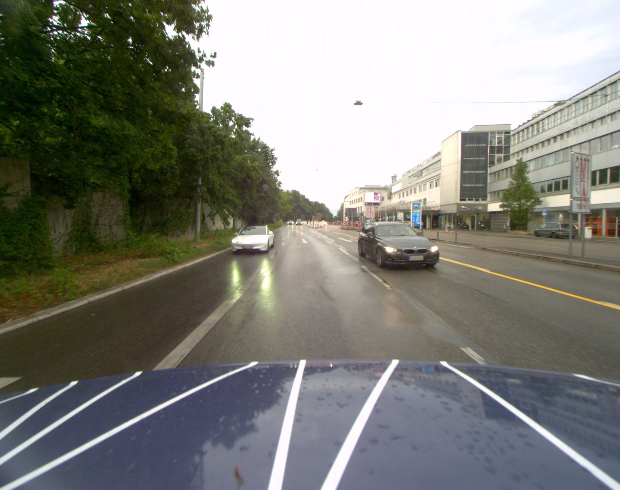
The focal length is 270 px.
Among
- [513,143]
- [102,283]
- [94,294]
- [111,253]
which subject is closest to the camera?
[94,294]

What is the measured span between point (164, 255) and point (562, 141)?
4553 cm

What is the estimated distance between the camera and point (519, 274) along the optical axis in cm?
846

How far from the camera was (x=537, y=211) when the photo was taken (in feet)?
128

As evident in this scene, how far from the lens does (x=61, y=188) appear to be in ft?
32.4

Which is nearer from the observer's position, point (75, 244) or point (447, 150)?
point (75, 244)

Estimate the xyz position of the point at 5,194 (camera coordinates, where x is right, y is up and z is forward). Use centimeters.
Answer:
(-779, 130, 672)

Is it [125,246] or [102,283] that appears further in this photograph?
[125,246]

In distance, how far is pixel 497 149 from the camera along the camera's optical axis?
167 ft

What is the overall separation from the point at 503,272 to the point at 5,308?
12.2 meters

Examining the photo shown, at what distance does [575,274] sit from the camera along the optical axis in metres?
8.38

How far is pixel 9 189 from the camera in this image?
6.73m

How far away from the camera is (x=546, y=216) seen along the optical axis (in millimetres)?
39911

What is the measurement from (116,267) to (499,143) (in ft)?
221

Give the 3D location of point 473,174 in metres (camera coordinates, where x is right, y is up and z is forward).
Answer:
(30.72, 13.41, 51.64)

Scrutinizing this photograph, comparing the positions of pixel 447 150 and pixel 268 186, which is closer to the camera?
pixel 268 186

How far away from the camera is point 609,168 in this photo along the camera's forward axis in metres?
28.2

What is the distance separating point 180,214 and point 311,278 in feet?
41.1

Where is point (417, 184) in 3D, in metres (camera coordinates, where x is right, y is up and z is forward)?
(30.48, 17.25, 77.72)

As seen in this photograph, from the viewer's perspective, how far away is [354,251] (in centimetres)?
1435

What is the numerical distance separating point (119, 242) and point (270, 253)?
266 inches

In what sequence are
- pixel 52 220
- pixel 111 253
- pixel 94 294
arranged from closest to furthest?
pixel 94 294 → pixel 52 220 → pixel 111 253

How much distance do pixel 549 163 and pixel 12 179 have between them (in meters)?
50.4
